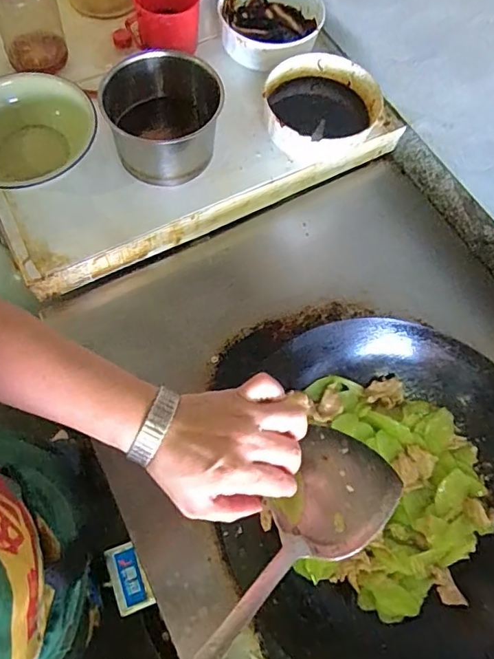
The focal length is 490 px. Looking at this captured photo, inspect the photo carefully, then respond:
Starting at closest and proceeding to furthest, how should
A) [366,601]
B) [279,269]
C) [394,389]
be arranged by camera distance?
[366,601], [394,389], [279,269]

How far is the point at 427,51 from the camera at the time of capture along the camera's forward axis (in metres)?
0.665

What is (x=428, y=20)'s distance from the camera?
0.639m

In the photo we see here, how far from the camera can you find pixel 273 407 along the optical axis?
386mm

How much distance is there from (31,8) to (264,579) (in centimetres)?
80.2

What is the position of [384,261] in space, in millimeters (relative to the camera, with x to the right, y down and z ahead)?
(208, -111, 770)

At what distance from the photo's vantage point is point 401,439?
0.636 meters

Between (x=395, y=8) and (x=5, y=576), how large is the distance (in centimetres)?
78.6

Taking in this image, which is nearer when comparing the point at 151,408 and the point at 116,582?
the point at 151,408

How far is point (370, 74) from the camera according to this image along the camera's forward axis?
28.25 inches

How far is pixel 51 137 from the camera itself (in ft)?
2.409

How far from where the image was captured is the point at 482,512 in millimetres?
600

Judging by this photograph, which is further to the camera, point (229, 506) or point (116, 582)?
point (116, 582)

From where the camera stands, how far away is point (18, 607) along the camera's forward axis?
0.871 feet

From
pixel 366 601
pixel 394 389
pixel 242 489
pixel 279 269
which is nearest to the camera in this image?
pixel 242 489

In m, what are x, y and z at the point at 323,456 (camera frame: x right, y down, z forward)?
(0.063, 0.105, 0.443)

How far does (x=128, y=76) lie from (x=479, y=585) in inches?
30.38

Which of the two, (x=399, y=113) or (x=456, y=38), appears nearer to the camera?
(x=456, y=38)

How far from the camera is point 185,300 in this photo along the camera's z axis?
737mm

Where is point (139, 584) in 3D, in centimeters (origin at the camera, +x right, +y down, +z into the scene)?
(-14.5, 32.6, 67.3)

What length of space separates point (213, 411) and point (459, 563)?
39.3 centimetres

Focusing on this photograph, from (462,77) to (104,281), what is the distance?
56.5cm

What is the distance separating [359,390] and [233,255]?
0.915ft
